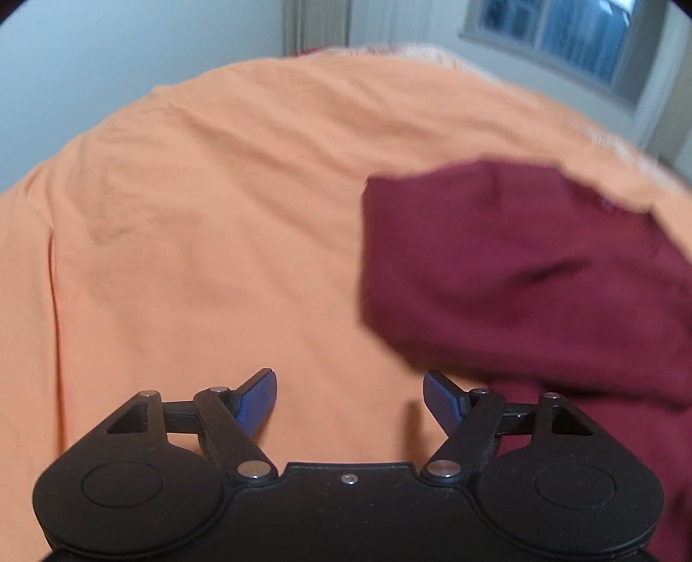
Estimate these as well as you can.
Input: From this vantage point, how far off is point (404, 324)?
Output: 16.7cm.
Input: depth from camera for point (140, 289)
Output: 15.6cm.
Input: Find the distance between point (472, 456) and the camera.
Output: 6.5cm.
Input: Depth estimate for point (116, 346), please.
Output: 13.6cm.
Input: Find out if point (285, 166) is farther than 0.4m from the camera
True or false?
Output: False.
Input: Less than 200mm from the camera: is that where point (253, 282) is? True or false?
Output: True.
